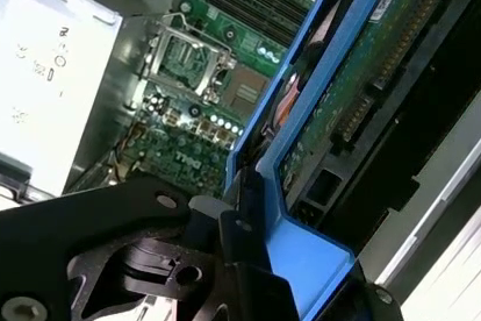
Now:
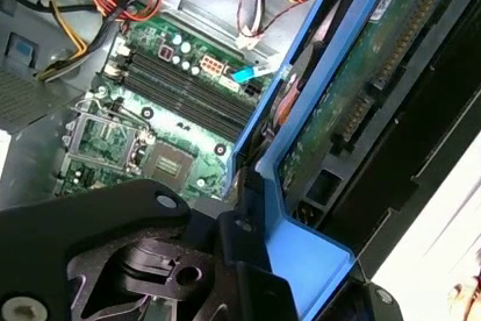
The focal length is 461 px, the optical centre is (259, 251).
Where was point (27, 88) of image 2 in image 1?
out of view
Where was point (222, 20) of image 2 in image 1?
out of view
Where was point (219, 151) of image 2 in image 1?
hidden
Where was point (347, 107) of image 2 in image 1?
moved
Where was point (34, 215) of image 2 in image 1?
on the gripper
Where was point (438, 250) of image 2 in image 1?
out of view
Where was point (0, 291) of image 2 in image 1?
on the gripper
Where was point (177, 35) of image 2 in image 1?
out of view
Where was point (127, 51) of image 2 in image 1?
out of view
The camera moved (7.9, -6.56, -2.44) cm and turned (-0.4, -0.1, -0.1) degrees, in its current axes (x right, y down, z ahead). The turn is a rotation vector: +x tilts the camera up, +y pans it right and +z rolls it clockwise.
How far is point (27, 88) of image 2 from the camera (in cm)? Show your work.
In image 1: out of view, so can't triangulate
Depth ≈ 36.7 cm
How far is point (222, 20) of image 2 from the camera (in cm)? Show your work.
In image 1: out of view, so can't triangulate
Depth ≈ 39.6 cm
